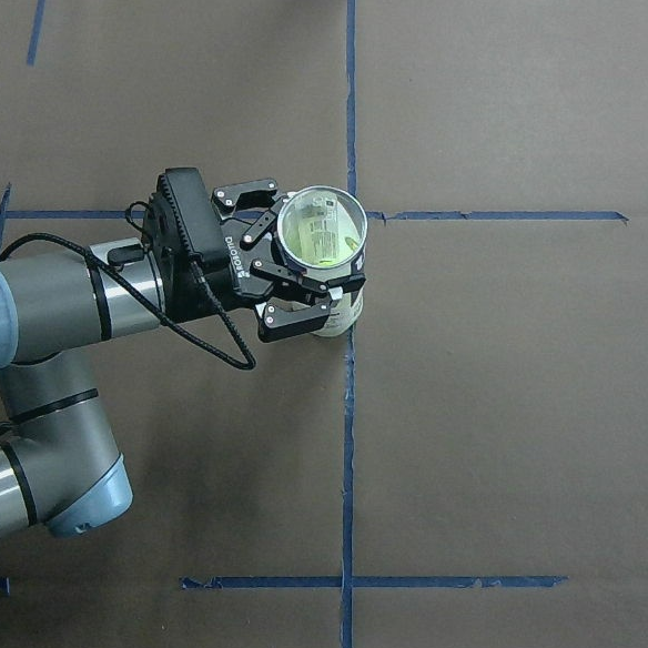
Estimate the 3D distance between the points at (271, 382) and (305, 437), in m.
0.071
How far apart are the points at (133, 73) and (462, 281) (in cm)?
48.7
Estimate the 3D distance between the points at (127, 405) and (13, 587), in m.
0.202
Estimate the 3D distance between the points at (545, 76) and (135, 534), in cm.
71.5
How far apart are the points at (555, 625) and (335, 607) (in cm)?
21.1
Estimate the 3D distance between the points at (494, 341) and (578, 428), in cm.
12.7
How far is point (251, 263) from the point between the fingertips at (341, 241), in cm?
9.3
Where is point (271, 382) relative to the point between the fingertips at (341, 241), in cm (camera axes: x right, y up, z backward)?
-7.9, -13.9, -12.6
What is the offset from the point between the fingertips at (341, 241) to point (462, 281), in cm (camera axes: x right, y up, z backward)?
12.9, -3.0, -16.7
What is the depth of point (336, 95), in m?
0.950
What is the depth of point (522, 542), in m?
0.770
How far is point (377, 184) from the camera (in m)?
0.911
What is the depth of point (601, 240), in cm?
89.1
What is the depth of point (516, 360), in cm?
83.8
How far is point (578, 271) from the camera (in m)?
0.875
